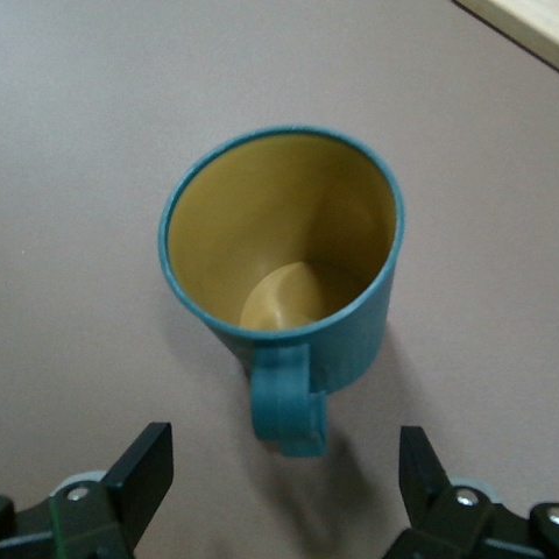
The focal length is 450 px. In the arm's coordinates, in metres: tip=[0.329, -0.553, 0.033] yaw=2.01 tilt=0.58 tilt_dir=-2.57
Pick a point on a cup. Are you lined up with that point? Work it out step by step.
Cup: pixel (281, 232)
Going straight down, the gripper lands at: (286, 455)
Error right in the image ≈ -0.005 m
Error up in the image ≈ 0.104 m
Image right, in the arm's axes = (cos(yaw), sin(yaw)) = (cos(2.01), sin(2.01)) = (-0.425, 0.905)
Image up, in the arm's axes = (-sin(yaw), cos(yaw)) = (-0.905, -0.425)
Move = error right × image right + error up × image up = -0.005 × (-0.425, 0.905) + 0.104 × (-0.905, -0.425) = (-0.092, -0.049) m
Goal = tip + move = (0.329, -0.553) + (-0.092, -0.049) = (0.237, -0.602) m
Distance to move = √((-0.092)² + (-0.049)²) = 0.104 m
Lined up (within 0.02 m)? 0.104 ≥ 0.02, so no
